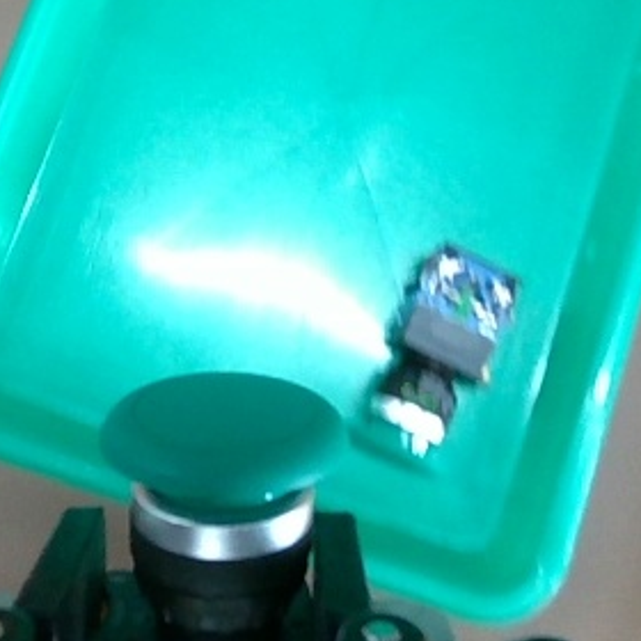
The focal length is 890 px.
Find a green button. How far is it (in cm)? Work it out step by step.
Pixel: (220, 449)
Edge pixels: (101, 442), (344, 442)
Size in the image = 344 - 101 = 243 px
True size ≈ 3.7 cm
Depth = focal length · true size / size in the image = 890 · 3.7 / 243 = 13.6 cm
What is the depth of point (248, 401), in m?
0.146
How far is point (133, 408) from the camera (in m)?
0.146
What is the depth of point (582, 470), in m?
0.318
